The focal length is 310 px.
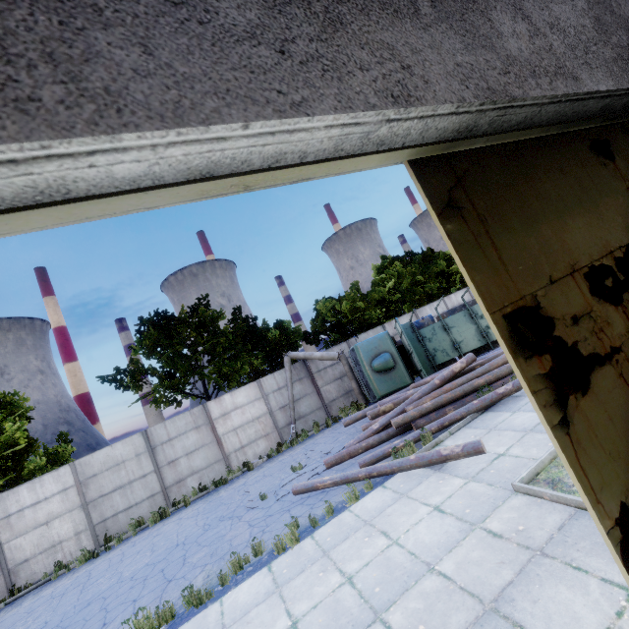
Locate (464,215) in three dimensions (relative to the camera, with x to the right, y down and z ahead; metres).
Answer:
(0.60, -0.40, 1.26)

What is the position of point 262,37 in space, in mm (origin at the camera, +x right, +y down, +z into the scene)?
(-144, -771, 877)

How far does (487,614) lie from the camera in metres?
3.57

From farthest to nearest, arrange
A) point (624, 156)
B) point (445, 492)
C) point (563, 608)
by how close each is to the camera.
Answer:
point (445, 492), point (563, 608), point (624, 156)

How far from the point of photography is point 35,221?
75 cm

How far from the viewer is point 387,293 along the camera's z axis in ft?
78.4

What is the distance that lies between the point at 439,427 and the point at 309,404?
9582 millimetres

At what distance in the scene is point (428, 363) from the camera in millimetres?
16359

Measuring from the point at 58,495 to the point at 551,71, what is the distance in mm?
18817

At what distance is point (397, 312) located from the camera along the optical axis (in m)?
23.8

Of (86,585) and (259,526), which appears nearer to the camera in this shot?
(259,526)

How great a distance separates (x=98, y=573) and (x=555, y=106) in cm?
1537

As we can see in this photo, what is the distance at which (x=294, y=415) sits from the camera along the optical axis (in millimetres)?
16734

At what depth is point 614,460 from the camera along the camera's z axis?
1.15m

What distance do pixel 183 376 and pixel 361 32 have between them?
22.2 metres

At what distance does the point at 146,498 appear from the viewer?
14.1 m

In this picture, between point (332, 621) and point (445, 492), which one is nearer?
point (332, 621)

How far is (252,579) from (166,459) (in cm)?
1047

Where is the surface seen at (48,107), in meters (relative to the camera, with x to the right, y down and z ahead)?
(-0.53, -0.42, 0.63)

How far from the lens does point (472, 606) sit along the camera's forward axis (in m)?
3.74

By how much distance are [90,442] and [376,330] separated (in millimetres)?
89268

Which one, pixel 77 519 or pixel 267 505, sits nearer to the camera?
pixel 267 505

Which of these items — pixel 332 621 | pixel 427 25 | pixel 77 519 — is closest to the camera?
pixel 427 25
